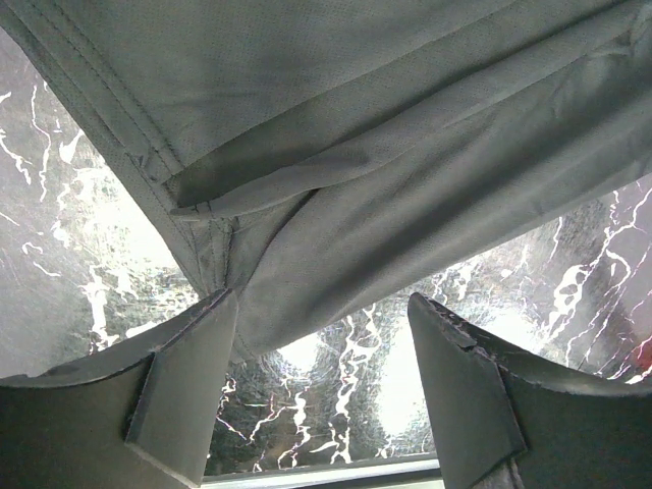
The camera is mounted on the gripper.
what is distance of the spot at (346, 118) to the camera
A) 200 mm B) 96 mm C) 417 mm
A
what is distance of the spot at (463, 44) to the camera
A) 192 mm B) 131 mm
A
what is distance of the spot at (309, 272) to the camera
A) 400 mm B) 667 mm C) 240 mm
C
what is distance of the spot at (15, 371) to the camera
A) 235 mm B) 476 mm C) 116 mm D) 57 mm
A
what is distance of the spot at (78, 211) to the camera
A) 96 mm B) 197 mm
B
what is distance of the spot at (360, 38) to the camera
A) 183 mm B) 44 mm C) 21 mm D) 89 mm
A
